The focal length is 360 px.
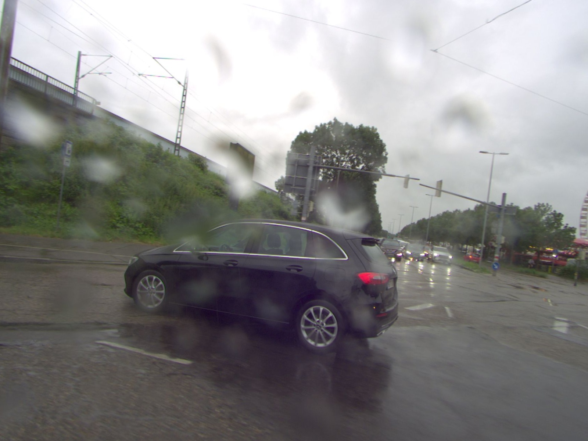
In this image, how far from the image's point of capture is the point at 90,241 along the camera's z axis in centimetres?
1386

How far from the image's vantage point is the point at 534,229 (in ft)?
152

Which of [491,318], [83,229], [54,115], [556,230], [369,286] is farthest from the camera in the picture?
[556,230]

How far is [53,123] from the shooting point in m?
19.6

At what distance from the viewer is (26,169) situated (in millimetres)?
16163

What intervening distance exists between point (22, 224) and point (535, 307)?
18.0 m

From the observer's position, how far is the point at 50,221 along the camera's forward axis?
14386mm

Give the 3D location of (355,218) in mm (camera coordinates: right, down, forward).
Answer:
(12873, -360, 75736)

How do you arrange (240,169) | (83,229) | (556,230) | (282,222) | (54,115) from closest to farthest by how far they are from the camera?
1. (83,229)
2. (54,115)
3. (240,169)
4. (282,222)
5. (556,230)

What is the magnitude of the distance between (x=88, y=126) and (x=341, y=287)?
71.3 ft

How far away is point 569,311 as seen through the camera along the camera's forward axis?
1101 centimetres

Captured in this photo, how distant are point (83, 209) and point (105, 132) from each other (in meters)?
7.34

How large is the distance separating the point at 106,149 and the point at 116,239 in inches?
236

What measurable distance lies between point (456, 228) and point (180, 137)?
58.2 meters

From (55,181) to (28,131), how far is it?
4.52 m

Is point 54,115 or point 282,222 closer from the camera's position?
point 54,115

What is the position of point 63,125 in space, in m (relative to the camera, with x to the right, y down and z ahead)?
(-12.66, -4.97, 20.11)

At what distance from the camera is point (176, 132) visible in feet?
102

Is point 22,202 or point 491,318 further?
point 22,202

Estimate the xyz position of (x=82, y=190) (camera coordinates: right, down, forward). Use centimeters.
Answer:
(-929, -125, 1605)

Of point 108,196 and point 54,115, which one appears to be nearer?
point 108,196

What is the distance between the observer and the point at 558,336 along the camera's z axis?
7030 mm

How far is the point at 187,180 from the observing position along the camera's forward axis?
2386 centimetres
